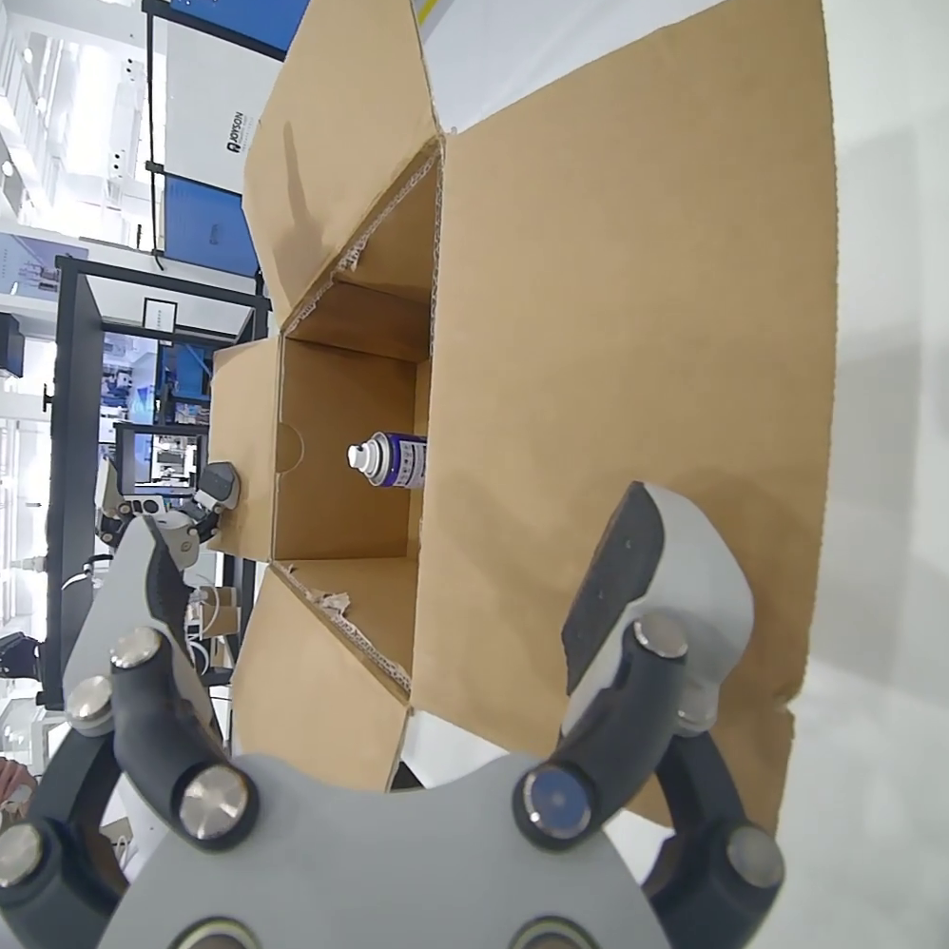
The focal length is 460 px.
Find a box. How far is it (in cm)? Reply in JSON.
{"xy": [589, 289], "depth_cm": 13.6}
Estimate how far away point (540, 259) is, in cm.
14.9
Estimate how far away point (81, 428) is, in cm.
84.1
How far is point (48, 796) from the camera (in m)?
0.065
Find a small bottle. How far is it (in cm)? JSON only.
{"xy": [390, 459], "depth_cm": 35.4}
